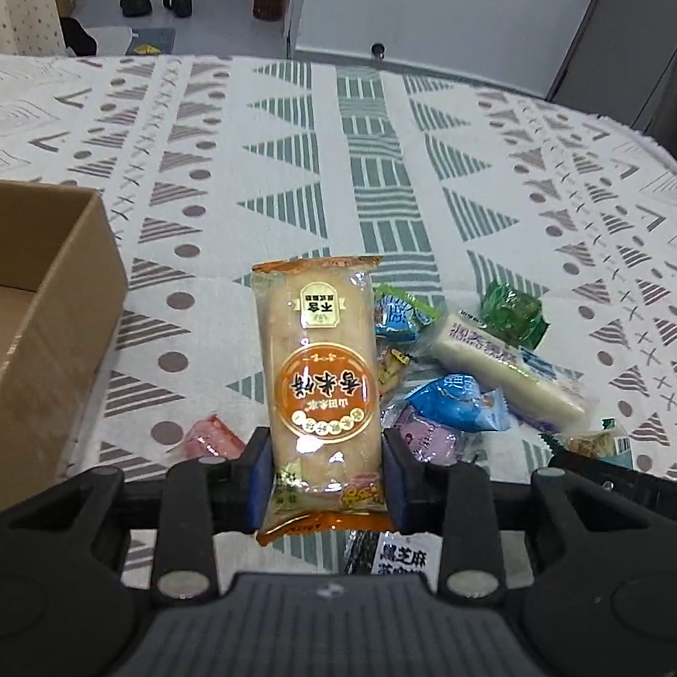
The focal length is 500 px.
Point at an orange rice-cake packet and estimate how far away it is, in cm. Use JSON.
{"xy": [317, 370], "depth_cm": 14.9}
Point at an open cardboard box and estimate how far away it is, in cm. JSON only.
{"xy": [69, 304], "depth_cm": 21.8}
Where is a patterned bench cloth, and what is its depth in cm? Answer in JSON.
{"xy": [268, 145], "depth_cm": 45.3}
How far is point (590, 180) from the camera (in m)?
0.506
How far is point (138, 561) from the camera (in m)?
0.220
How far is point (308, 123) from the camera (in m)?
0.488
